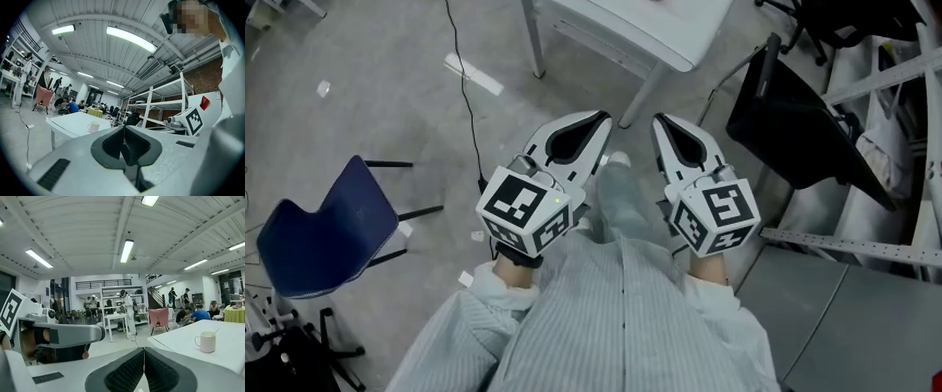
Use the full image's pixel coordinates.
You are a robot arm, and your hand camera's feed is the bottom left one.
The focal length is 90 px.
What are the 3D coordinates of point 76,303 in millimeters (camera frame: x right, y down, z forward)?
(-2997, 551, 5775)

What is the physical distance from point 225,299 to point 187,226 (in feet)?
13.313

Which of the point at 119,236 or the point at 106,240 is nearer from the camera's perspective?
the point at 119,236

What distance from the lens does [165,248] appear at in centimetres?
297.3

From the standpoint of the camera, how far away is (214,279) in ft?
12.312

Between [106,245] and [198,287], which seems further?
[198,287]

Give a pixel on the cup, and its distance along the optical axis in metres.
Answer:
(206,342), 0.292 metres

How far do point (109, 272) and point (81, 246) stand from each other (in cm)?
201.5

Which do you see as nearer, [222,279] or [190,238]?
[190,238]

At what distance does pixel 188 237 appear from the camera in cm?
208.0

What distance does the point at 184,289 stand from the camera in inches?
174.54

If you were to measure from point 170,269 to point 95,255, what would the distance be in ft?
12.855

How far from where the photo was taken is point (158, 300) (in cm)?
501.0

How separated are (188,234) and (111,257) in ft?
9.303

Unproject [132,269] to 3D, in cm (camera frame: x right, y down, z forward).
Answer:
(51.2, -129.7, 476.5)

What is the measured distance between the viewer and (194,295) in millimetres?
4272

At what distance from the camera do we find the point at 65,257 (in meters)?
3.199

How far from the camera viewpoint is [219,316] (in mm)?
2078
